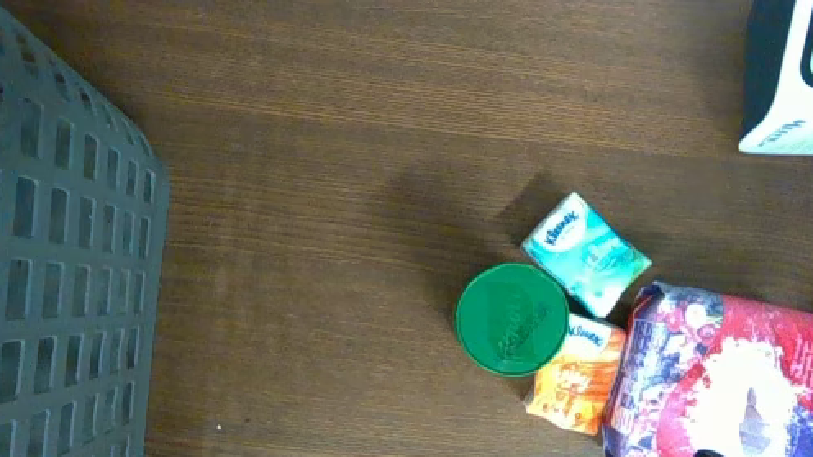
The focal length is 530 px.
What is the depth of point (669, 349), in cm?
33.1
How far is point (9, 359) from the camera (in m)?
0.244
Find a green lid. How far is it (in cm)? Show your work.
Position in the image: (513, 312)
Edges: (473, 358), (552, 279)
Apparent span = √((552 - 473)² + (358 - 279)²) = 112 px
Physical span ≈ 6.5 cm
Distance from the camera = focal length × physical span / apparent span = 530 × 6.5 / 112 = 30.8 cm
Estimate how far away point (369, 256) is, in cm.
39.6
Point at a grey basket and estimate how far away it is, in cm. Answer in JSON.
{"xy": [36, 180], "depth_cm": 25.0}
